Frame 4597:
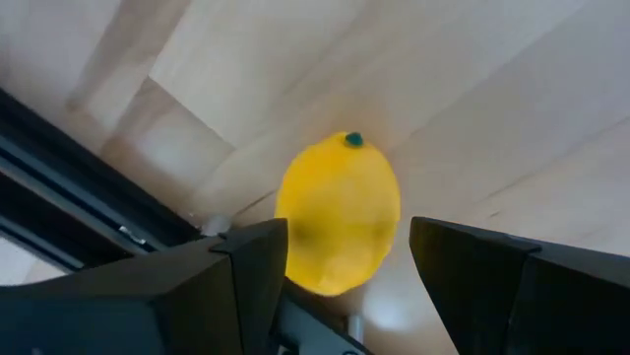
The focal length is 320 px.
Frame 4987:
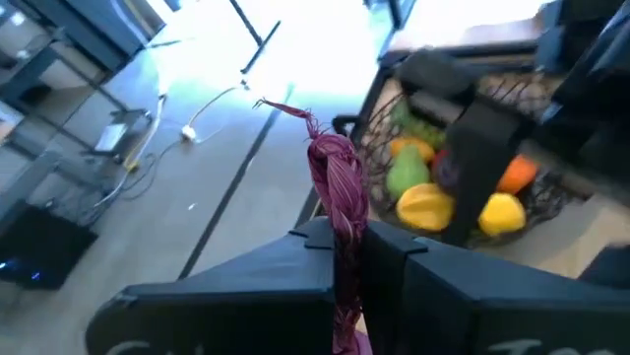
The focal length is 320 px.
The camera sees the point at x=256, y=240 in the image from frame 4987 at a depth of 175.8 cm.
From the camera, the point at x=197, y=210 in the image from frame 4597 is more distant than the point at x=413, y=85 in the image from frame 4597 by 4.9 cm.
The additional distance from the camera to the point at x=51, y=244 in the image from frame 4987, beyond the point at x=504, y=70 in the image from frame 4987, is 152.9 cm.
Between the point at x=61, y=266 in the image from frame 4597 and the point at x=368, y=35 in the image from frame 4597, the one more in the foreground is the point at x=368, y=35 in the image from frame 4597.
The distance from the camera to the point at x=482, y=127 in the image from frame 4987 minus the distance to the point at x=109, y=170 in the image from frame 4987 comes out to -279.4 cm.
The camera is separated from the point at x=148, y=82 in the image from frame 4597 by 13.3 cm.
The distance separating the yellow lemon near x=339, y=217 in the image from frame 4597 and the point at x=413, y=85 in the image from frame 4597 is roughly 5.8 cm.
